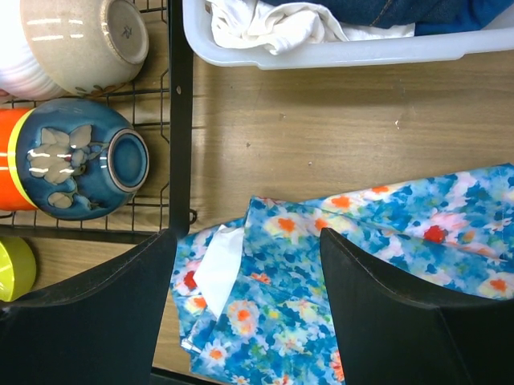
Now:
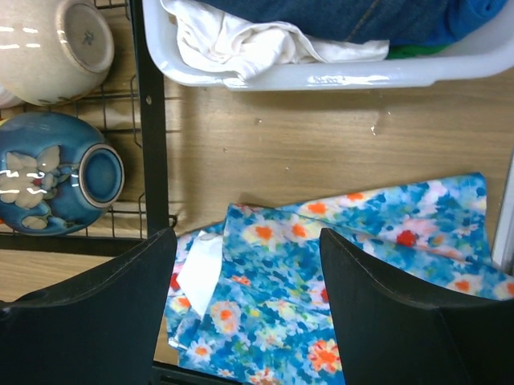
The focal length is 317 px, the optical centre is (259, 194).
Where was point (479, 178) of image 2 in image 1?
[510, 168]
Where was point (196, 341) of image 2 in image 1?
[211, 342]
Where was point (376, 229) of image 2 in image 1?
[402, 225]
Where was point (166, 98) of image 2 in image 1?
[194, 95]
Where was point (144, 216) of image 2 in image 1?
[165, 209]
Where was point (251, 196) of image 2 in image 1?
[274, 191]
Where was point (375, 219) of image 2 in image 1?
[401, 213]
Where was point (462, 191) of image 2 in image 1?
[492, 181]
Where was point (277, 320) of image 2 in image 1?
[297, 322]
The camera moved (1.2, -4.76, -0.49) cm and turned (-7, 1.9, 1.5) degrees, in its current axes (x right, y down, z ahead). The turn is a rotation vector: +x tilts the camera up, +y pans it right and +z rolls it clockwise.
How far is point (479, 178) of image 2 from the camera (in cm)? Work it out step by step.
In image 1: (510, 168)
Lens distortion: small
With the camera's turn undone = (510, 168) rotated by (7, -1.9, -1.5) degrees = (497, 123)
Parallax in y = 123 − 178 = -55 px
Pixels from centre = 123 − 194 = -71 px
Depth = (focal length × move down − pixels from centre × move ahead) ÷ parallax = (317 × (-4.76) − (-71) × (-0.49)) ÷ (-55) = (-1508.92 − 34.79) ÷ (-55) = -1543.71 ÷ (-55) = 28.1 cm
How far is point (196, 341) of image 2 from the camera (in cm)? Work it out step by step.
In image 1: (211, 342)
Lens distortion: small
With the camera's turn undone = (211, 342) rotated by (7, -1.9, -1.5) degrees = (206, 299)
Parallax in y = 299 − 341 = -42 px
Pixels from centre = 299 − 194 = 105 px
Depth = (focal length × move down − pixels from centre × move ahead) ÷ parallax = (317 × (-4.76) − 105 × (-0.49)) ÷ (-42) = (-1508.92 − (-51.45)) ÷ (-42) = -1457.47 ÷ (-42) = 34.7 cm
